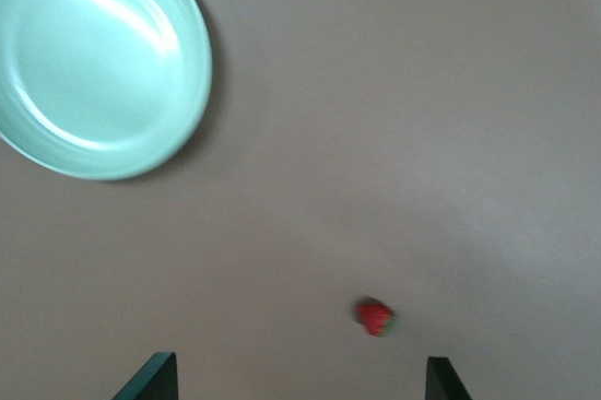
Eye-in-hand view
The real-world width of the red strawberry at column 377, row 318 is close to 39 mm.
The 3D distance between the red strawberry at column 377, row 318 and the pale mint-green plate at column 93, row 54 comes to 342 mm.
